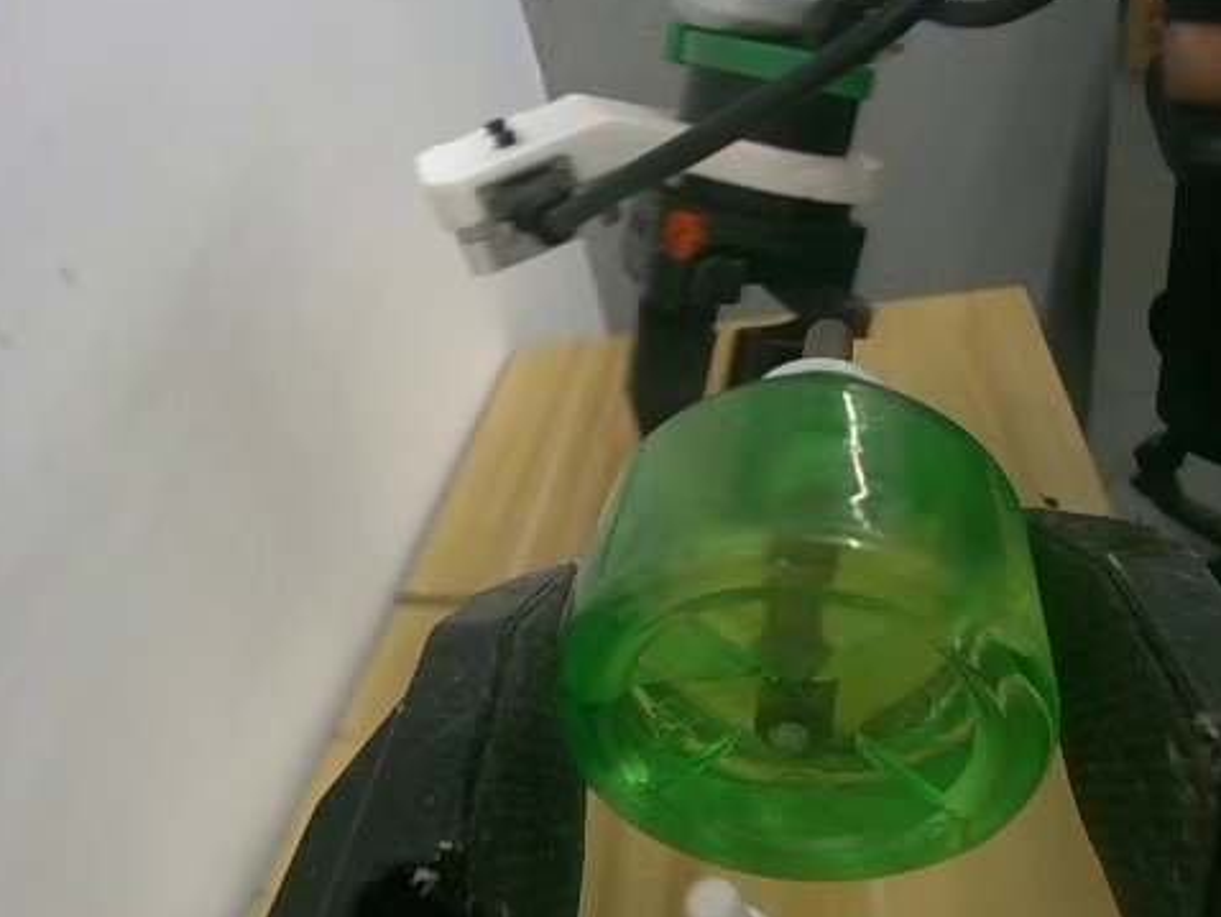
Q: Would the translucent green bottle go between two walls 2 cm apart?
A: nope
